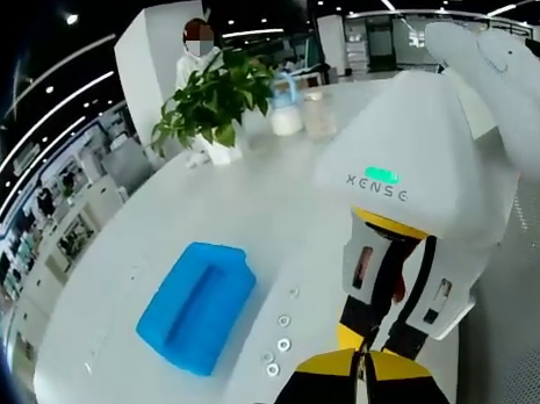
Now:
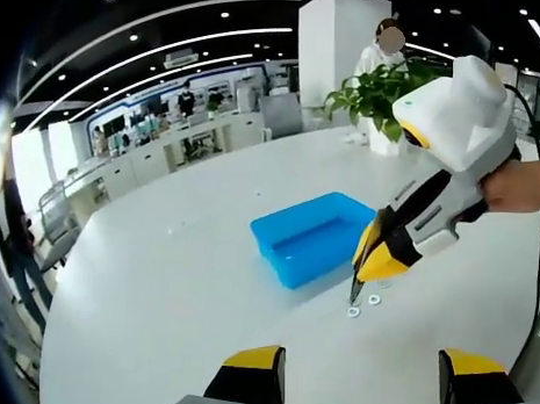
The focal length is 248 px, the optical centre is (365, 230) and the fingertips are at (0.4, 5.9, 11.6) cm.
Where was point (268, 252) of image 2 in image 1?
[167, 351]
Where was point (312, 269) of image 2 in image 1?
[214, 344]
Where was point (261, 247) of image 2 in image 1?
[159, 350]
